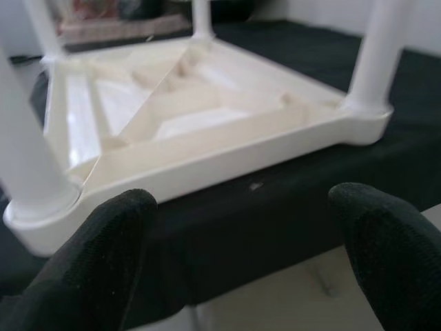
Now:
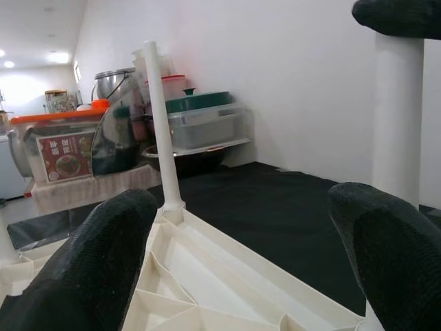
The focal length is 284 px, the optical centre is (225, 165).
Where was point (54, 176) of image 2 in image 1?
[81, 14]
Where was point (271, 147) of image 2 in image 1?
[306, 0]
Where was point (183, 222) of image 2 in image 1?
[211, 49]
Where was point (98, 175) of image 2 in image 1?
[125, 19]
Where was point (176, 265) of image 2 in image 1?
[203, 73]
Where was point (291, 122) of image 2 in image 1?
out of view
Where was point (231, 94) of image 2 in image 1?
out of view
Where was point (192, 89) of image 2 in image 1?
out of view
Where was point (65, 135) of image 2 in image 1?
out of view
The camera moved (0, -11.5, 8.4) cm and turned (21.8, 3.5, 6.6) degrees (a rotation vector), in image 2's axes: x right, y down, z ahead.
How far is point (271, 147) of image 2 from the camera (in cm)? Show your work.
Match in image 1: (306, 0)
Lens distortion: small
Without the rotation = (306, 0) rotated by (-21.8, -3.5, -6.6) degrees = (267, 118)
Shift in y = 118 - 147 = -29 px
Pixels from centre = 118 - 165 = -47 px
Depth = (focal length * move down - pixels from centre * move ahead) / shift = (284 * (-11.5) - (-47) * 8.4) / (-29) = (-3266 - (-394.8)) / (-29) = -2871.2 / (-29) = 99.0 cm
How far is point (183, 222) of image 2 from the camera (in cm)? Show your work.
Match in image 1: (211, 49)
Lens distortion: small
Without the rotation = (211, 49) rotated by (-21.8, -3.5, -6.6) degrees = (189, 166)
Shift in y = 166 - 222 = -56 px
Pixels from centre = 166 - 165 = 1 px
Depth = (focal length * move down - pixels from centre * move ahead) / shift = (284 * (-11.5) - 1 * 8.4) / (-56) = (-3266 - 8.4) / (-56) = -3274.4 / (-56) = 58.5 cm
